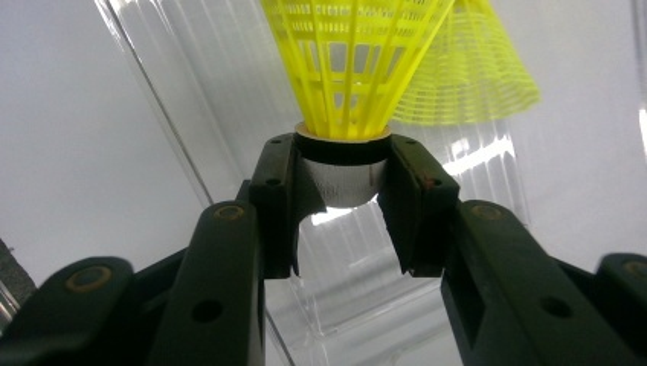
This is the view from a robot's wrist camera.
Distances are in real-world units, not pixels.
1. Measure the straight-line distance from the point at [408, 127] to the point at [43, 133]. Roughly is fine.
18 centimetres
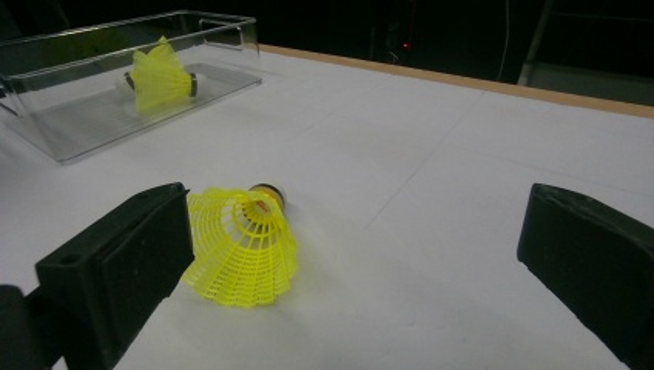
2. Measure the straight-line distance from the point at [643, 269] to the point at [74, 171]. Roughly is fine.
35 centimetres
